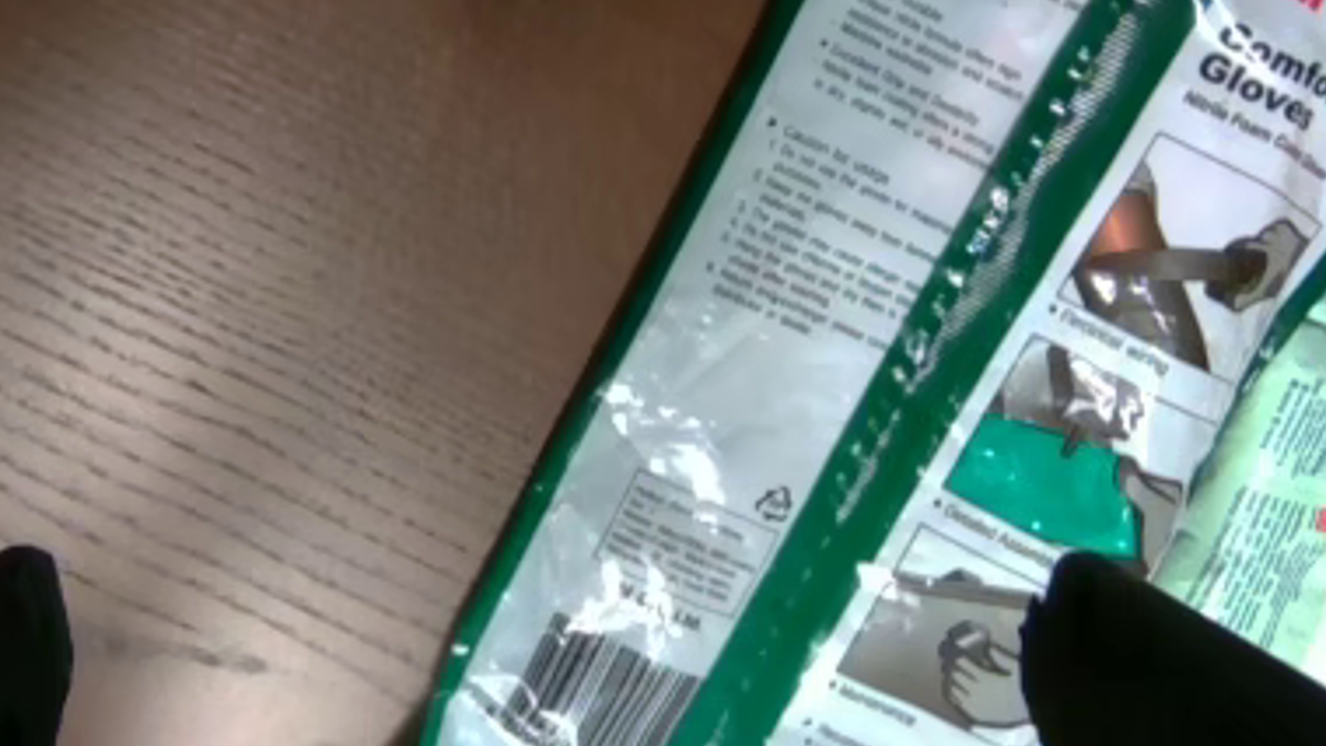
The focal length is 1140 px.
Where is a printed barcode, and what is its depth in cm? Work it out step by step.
Pixel: (596, 702)
Opposite edges: (526, 669), (665, 736)
Apparent size = √((665 - 526)² + (736 - 669)²) = 154 px
Real size ≈ 3.5 cm
Depth = focal length × real size / apparent size = 1140 × 3.5 / 154 = 25.9 cm
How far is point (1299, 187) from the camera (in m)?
0.227
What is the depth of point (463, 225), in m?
0.238
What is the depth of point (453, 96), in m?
0.232
